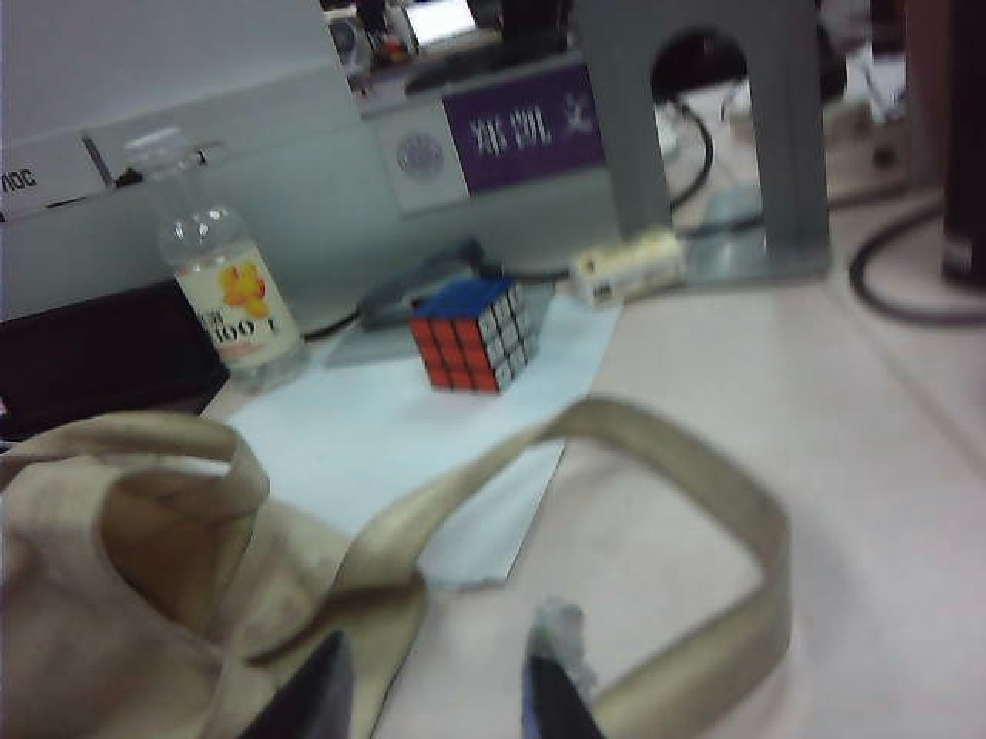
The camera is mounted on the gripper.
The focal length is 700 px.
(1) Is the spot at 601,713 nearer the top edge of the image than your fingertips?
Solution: No.
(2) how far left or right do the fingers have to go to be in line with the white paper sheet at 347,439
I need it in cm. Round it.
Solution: 10 centimeters left.
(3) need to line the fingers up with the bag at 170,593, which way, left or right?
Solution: Left.
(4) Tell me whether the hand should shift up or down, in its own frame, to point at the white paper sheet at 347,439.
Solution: Down.
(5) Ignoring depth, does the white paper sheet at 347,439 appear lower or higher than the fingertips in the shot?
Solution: Higher.
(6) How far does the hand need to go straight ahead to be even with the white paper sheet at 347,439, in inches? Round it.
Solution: 12 inches.
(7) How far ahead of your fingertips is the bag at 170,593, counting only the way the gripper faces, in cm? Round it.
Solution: 15 centimeters.
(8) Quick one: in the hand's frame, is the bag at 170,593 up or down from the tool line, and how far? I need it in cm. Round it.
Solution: 16 centimeters down.
